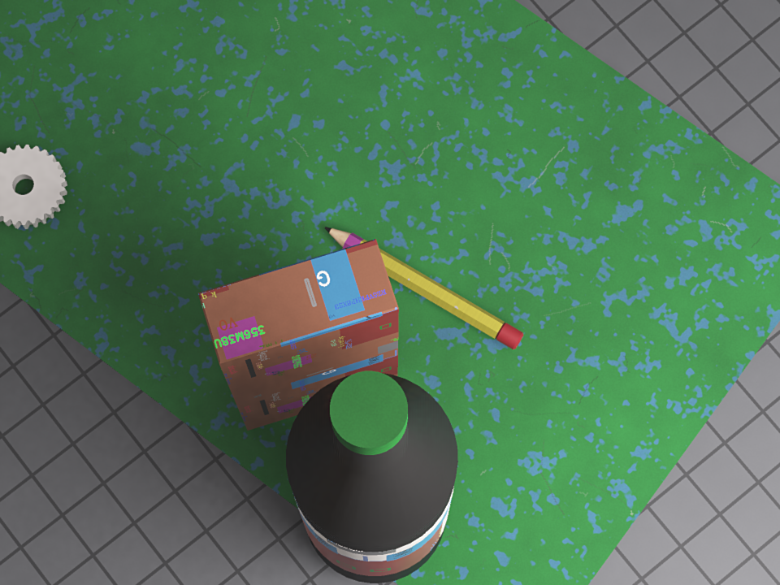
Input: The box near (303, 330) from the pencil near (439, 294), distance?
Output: The distance of the box near (303, 330) from the pencil near (439, 294) is about 0.188 m.
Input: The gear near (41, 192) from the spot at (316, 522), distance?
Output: The distance of the gear near (41, 192) from the spot at (316, 522) is about 0.315 m.
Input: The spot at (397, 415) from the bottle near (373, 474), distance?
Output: The distance of the spot at (397, 415) from the bottle near (373, 474) is about 0.065 m.
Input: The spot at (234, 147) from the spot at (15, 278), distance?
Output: The distance of the spot at (234, 147) from the spot at (15, 278) is about 0.141 m.
